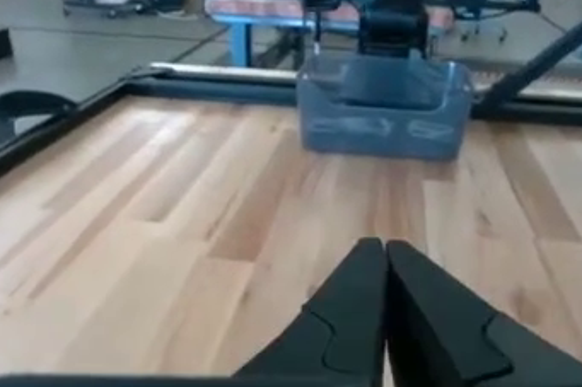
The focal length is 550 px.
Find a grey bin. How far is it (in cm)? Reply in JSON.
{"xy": [403, 118], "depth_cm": 60.6}
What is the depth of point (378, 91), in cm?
72.0
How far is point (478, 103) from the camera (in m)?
0.748
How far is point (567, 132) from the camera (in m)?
0.721
